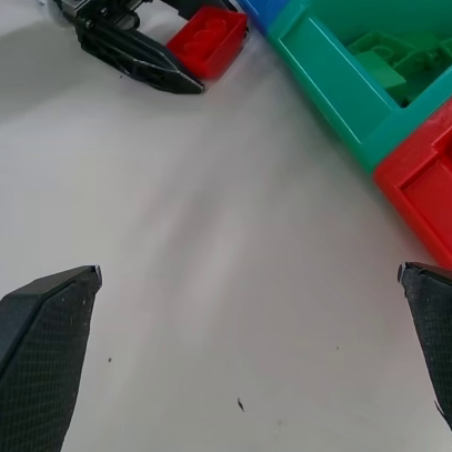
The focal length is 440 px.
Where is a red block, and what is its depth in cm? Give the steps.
Pixel: (207, 46)
Opposite edges: (191, 18), (234, 58)
Size in pixels = √((234 − 191)² + (58 − 18)²) = 59 px
Actual size ≈ 3.8 cm
Depth = focal length × actual size / size in pixels = 440 × 3.8 / 59 = 28.3 cm
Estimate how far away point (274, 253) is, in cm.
20.9
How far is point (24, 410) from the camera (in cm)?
6.5
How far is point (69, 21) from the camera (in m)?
0.267
